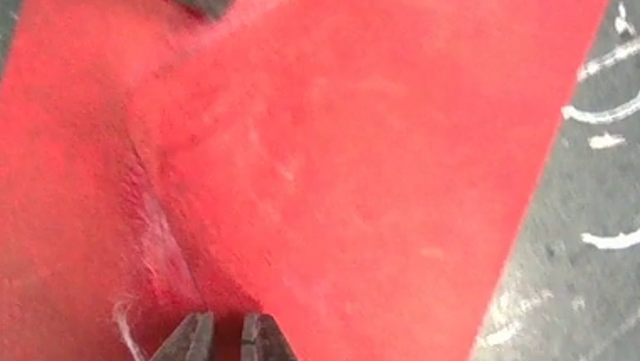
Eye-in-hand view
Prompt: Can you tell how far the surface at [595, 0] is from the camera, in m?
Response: approx. 0.157 m

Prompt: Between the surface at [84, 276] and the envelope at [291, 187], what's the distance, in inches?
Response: approx. 1.8 in

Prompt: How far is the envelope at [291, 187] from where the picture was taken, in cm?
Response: approx. 14.8 cm

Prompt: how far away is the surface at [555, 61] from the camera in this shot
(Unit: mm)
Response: approx. 156 mm

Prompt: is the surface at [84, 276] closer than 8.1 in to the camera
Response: yep

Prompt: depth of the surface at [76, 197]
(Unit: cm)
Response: approx. 14.3 cm

